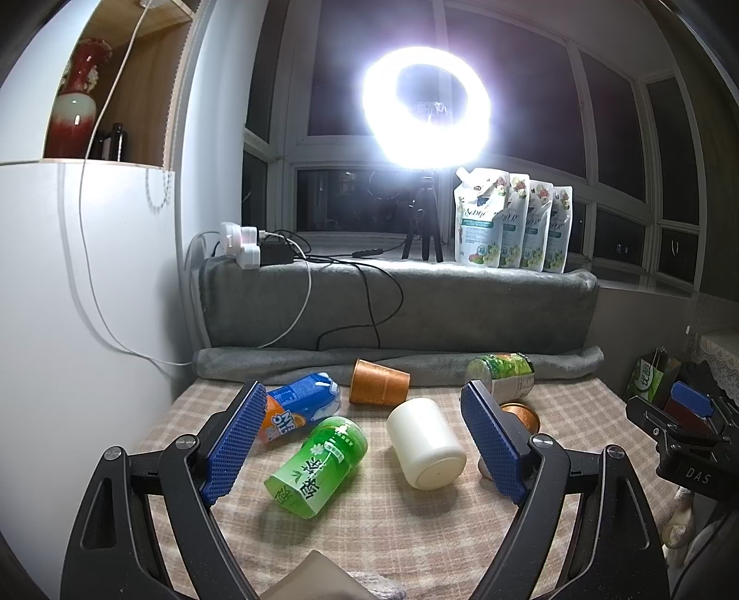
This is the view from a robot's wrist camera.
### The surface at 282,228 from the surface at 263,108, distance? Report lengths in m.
They're about 0.539 metres apart.

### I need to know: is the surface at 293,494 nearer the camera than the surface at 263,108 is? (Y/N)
Y

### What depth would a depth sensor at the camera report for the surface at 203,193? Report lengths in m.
Estimated at 0.519 metres.

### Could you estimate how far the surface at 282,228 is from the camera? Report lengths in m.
1.148 metres or so.

